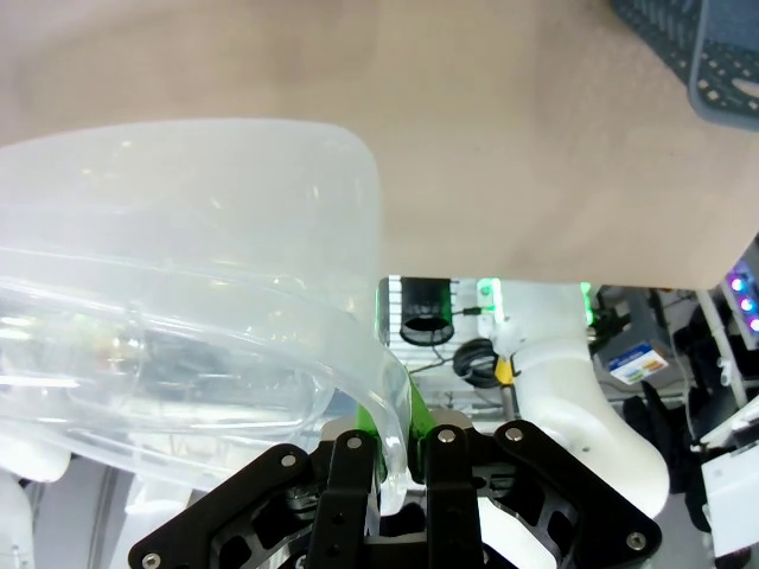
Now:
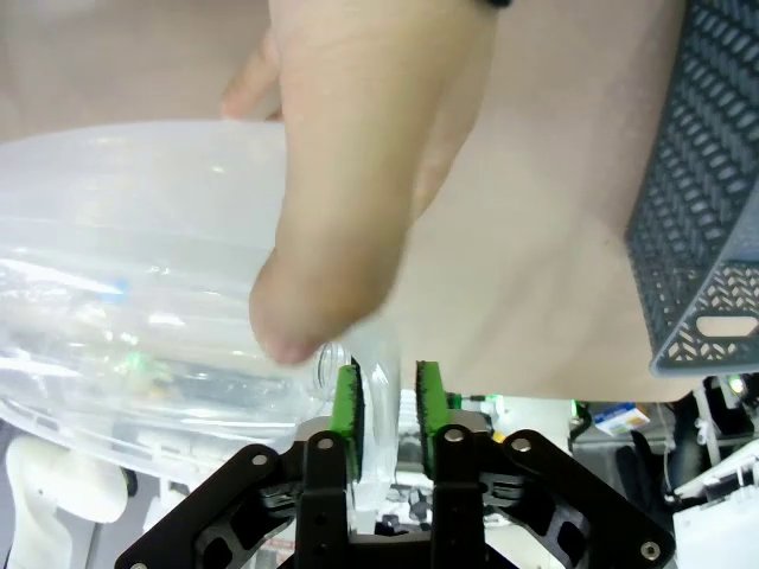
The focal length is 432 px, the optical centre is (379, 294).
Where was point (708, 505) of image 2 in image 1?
[739, 452]
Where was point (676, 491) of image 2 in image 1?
[703, 439]
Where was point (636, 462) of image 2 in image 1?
[651, 417]
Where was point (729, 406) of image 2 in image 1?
[750, 347]
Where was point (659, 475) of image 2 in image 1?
[682, 426]
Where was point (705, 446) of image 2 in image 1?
[729, 388]
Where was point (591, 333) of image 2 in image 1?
[597, 162]
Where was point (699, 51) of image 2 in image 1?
out of view
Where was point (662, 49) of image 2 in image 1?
out of view
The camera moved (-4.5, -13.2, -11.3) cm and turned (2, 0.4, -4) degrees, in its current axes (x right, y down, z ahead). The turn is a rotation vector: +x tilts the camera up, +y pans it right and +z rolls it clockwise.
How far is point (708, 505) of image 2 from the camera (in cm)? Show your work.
Match in image 1: (739, 452)
Lens distortion: too large to triangulate
Estimated depth ≈ 114.6 cm
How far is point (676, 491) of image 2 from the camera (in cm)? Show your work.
Match in image 1: (703, 439)
Lens distortion: too large to triangulate
Estimated depth ≈ 134.4 cm
